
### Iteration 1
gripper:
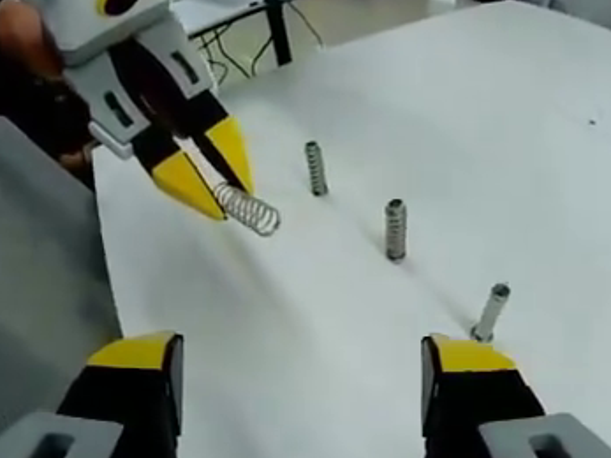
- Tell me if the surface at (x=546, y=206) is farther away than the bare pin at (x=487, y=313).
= Yes
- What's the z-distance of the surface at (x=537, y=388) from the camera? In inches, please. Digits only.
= 7.9

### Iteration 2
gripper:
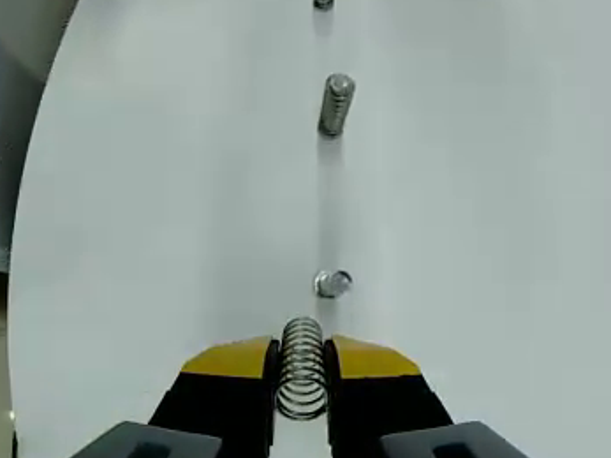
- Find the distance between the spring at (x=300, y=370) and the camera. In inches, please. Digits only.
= 4.5
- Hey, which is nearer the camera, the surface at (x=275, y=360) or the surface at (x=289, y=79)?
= surface at (x=275, y=360)

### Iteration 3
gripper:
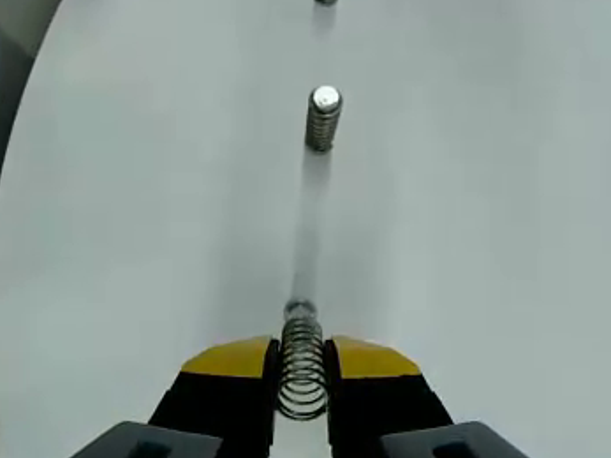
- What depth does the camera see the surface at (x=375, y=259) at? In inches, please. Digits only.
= 8.1
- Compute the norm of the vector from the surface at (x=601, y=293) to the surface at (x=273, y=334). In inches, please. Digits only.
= 9.1
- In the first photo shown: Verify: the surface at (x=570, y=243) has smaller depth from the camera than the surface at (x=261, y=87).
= Yes

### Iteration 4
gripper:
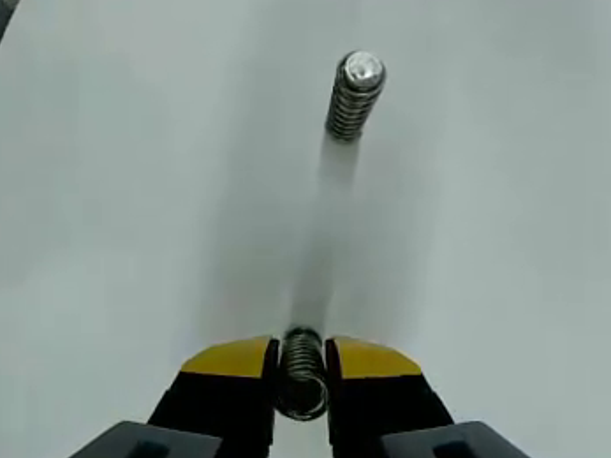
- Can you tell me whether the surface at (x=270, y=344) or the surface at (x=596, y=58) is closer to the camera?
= surface at (x=270, y=344)
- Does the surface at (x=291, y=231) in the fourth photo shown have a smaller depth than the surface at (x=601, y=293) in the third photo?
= Yes
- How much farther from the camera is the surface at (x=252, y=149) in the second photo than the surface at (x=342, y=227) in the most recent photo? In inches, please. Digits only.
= 2.9
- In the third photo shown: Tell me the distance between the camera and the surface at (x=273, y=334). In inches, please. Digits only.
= 7.8
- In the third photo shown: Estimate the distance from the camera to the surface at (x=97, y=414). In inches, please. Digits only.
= 7.5
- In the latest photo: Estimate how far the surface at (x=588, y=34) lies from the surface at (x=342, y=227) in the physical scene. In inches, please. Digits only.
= 8.0
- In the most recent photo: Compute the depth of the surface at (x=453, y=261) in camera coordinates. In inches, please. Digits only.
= 6.2
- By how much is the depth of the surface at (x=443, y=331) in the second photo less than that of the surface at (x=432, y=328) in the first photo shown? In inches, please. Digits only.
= 1.4
